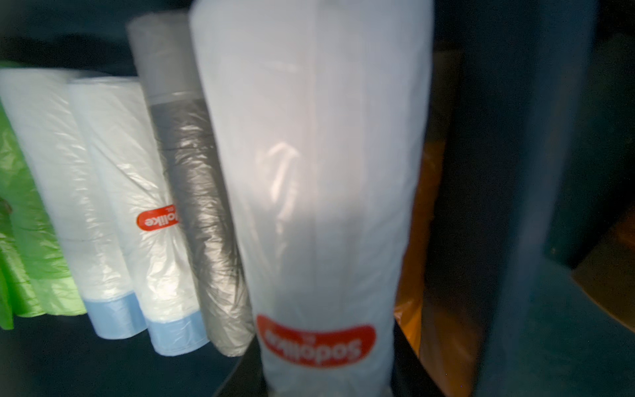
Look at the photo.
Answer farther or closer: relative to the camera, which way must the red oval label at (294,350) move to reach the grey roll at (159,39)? Farther.
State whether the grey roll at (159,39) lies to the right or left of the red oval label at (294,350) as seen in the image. Left.
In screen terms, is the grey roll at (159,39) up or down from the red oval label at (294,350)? Up.
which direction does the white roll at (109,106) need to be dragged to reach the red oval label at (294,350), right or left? Right.
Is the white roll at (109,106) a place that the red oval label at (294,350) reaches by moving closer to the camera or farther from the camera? Farther.
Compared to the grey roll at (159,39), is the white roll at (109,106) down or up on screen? Down.
